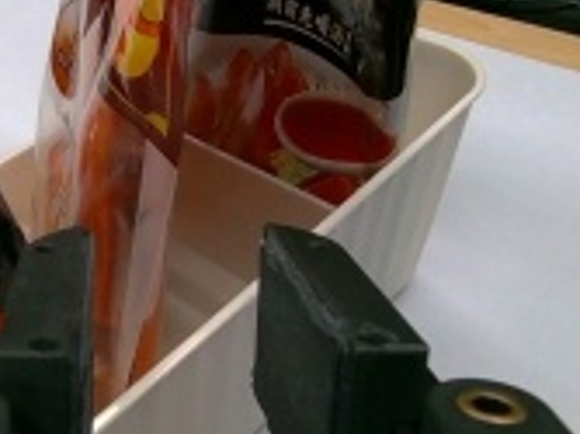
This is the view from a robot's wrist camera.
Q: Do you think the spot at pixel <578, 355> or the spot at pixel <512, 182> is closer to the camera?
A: the spot at pixel <578, 355>
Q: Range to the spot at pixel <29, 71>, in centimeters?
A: 43.8 cm
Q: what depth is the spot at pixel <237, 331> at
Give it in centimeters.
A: 19.2 cm
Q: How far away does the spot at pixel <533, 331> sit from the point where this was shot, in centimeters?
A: 30.7 cm
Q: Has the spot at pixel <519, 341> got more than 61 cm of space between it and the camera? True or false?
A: false
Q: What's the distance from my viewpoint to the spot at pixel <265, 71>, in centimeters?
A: 26.8 cm
